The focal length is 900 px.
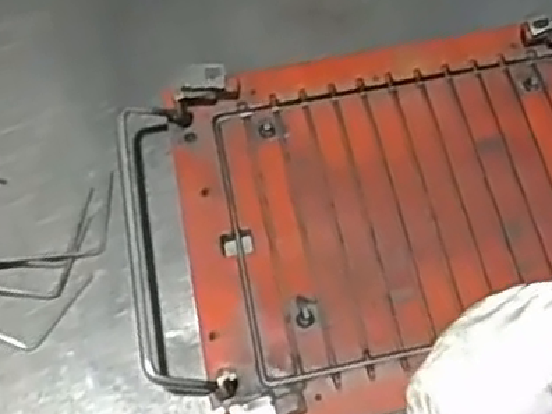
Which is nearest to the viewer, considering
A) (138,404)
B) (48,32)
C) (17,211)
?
(138,404)

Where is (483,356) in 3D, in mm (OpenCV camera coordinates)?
(85, 61, 366)

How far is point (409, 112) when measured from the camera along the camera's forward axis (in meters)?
0.590

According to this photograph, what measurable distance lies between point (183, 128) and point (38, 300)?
0.139 meters

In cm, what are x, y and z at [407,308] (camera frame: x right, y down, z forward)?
(7.7, 6.0, 52.7)

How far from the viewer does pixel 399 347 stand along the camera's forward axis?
0.519m

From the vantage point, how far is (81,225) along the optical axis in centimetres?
57.8

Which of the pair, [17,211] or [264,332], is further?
[17,211]

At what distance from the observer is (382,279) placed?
0.535 m

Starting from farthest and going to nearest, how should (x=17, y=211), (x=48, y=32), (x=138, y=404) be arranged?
(x=48, y=32), (x=17, y=211), (x=138, y=404)

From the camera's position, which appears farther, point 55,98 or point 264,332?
point 55,98

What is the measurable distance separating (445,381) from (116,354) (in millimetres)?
242

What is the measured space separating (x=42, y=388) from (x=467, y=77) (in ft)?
1.088

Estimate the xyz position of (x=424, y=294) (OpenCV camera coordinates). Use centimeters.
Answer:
(8.8, 5.2, 53.0)

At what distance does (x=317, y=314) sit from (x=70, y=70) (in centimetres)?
25.5

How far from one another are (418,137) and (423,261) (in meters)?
0.090

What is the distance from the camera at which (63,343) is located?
54.9 centimetres

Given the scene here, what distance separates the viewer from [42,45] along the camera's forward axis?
653mm

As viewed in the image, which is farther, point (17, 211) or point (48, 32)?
point (48, 32)

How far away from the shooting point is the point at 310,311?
533 millimetres

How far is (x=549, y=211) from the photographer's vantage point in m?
0.554

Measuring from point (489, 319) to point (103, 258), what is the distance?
272 millimetres

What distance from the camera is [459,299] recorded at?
531 mm
